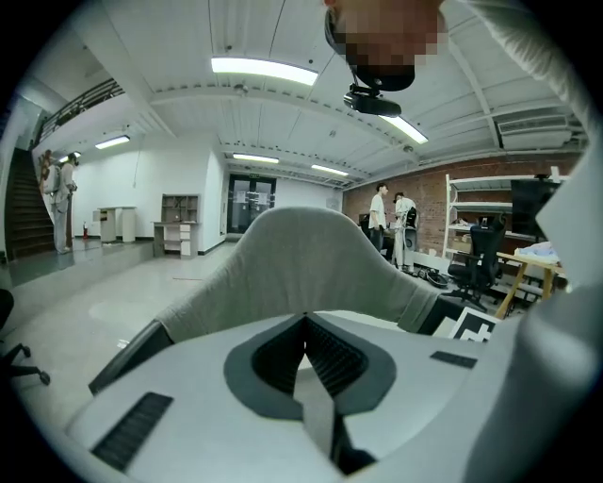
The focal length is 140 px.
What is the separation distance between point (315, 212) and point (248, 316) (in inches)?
11.24

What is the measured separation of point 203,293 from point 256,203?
4583mm

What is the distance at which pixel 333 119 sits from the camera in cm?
198.4

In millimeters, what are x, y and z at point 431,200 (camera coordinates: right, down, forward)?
(3161, -1020, 2659)

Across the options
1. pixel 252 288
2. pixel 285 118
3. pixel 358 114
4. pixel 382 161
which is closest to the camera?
pixel 252 288

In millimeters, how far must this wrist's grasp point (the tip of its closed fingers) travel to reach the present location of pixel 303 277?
224

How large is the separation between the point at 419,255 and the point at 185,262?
17.010 feet

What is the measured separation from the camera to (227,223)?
4.208 m

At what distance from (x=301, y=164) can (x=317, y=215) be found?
4.628 meters

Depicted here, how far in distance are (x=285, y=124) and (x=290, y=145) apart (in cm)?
89.5

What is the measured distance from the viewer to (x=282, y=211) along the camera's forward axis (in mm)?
334

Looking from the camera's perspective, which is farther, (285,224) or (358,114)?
(358,114)

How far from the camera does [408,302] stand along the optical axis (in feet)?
0.862

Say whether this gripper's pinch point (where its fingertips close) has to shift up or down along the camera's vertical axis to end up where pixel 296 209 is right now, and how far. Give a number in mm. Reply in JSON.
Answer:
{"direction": "up", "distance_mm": 134}

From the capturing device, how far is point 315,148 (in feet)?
11.289

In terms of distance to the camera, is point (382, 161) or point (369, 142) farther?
point (382, 161)

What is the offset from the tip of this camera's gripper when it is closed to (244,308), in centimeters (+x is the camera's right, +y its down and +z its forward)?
(-12.2, 8.0, 14.8)

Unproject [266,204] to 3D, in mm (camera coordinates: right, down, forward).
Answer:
(-1155, -1245, 4468)

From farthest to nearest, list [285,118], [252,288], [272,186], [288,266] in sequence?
[272,186]
[285,118]
[288,266]
[252,288]

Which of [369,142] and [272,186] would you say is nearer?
[369,142]

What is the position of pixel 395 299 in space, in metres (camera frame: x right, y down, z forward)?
(0.221, 0.135, 0.287)

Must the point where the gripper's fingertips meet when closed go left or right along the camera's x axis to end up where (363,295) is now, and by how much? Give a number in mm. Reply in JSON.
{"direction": "right", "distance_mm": 145}

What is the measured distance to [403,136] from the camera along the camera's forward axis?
2.210m

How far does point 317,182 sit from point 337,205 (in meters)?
1.131

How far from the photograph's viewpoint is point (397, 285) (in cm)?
28.9

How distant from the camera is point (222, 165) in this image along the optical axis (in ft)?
11.838

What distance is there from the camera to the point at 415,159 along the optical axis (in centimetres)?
270.0
